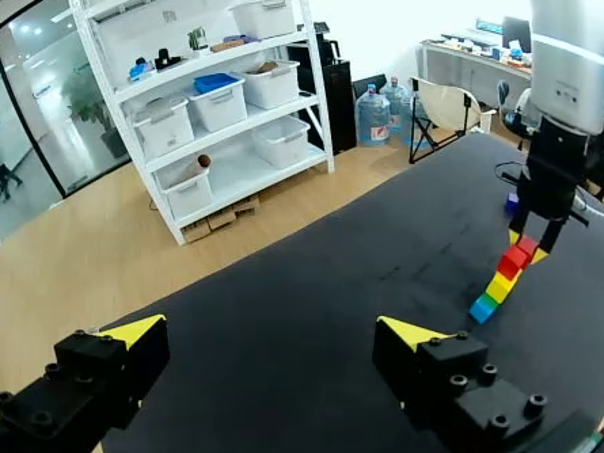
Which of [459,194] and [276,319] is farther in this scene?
[459,194]

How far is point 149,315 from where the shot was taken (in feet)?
1.428

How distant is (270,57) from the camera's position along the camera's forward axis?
1.710 meters

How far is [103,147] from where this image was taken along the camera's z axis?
229.7 cm

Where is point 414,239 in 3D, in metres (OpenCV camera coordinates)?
(0.208, 0.025, 0.498)

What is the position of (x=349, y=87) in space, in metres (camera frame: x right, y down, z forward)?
(0.353, -0.965, 1.819)

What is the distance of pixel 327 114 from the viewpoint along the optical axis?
5.545 feet

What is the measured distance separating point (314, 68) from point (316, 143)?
2.024 ft

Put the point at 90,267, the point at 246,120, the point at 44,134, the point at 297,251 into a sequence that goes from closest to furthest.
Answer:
the point at 297,251
the point at 246,120
the point at 90,267
the point at 44,134

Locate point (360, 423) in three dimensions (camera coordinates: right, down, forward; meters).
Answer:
(0.079, 0.244, 0.289)

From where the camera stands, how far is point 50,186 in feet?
7.045

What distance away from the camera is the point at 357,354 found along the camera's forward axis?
1.186 ft

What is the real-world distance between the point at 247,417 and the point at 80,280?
5.889 ft

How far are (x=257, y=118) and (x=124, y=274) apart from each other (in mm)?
1214

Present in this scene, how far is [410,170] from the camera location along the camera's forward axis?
2.145ft

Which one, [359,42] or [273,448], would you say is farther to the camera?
[359,42]

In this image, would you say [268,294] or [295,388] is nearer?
[295,388]

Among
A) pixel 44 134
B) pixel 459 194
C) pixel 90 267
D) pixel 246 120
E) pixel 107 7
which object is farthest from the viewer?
pixel 44 134

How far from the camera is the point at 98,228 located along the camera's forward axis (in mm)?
1828

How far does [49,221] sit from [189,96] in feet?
7.063

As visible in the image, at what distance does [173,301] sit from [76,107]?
270.7cm

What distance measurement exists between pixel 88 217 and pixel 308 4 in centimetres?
230.7

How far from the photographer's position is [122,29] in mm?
1107
